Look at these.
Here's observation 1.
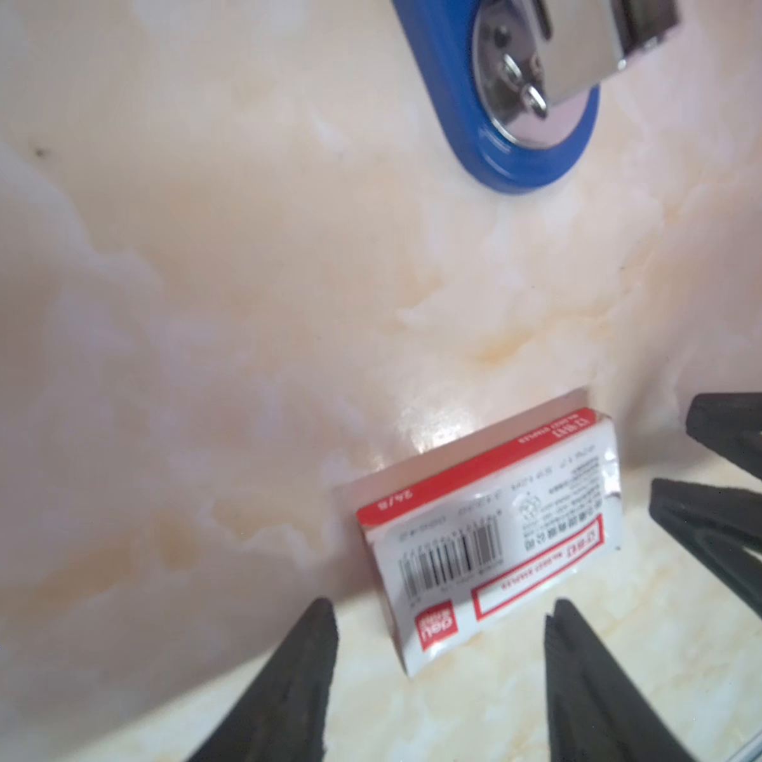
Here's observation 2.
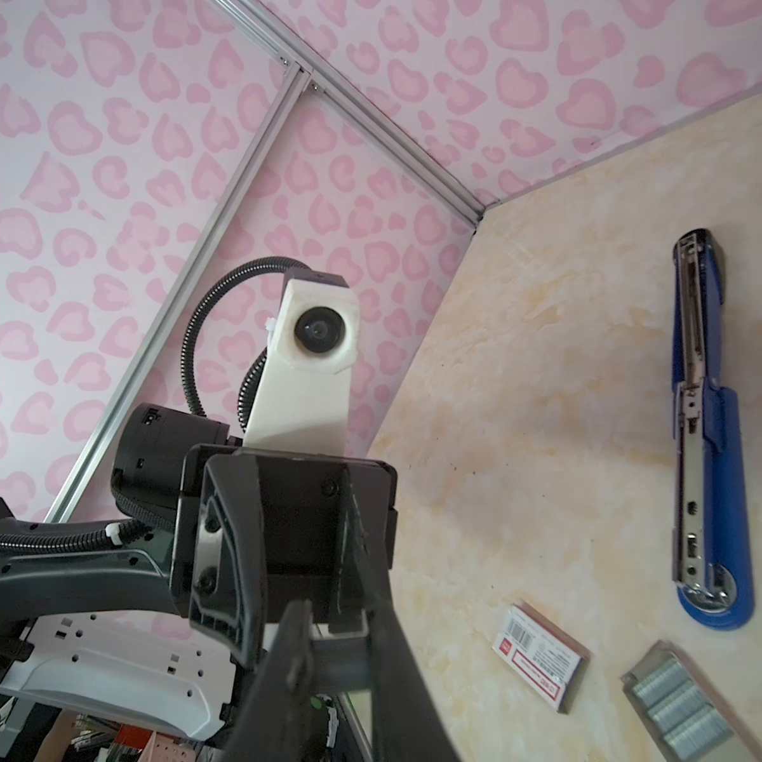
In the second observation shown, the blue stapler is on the right.
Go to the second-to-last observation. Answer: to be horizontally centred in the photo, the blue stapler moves left.
